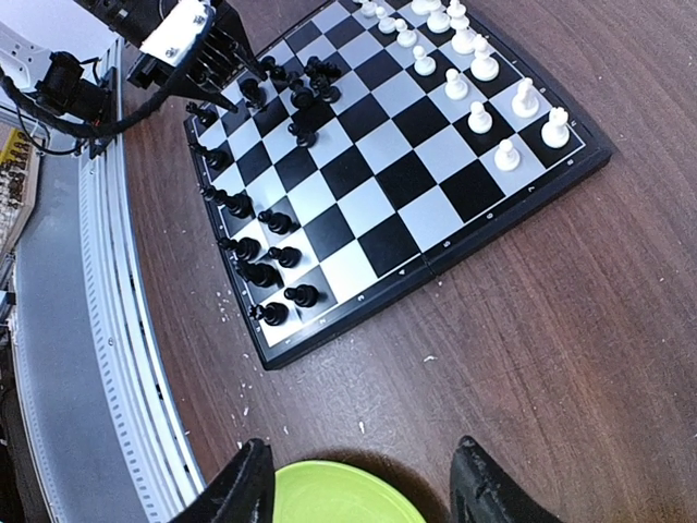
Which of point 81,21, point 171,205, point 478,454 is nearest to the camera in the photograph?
point 478,454

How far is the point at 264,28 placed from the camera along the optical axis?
0.36m

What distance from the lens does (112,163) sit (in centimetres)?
44.1

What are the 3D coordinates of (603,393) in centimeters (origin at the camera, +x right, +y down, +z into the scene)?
(15.3, 8.3, 18.0)

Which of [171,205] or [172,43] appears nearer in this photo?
[172,43]

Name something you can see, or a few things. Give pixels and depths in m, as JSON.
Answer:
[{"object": "board", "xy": [376, 201], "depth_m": 0.245}]

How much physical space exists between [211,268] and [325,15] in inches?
10.27

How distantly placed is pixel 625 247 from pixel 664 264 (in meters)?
0.03

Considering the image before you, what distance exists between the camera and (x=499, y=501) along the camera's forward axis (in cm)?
5.9

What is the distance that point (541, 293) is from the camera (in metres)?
0.21

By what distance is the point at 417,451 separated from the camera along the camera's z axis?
0.726 feet

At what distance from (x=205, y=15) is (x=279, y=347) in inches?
8.90

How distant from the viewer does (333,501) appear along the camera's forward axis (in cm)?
23.2

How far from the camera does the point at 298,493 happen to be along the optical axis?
0.796ft

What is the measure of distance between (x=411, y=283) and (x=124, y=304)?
13.23 inches

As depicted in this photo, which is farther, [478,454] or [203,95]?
[203,95]

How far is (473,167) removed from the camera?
0.22m

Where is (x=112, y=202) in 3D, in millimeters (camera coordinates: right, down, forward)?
(-323, -75, 420)
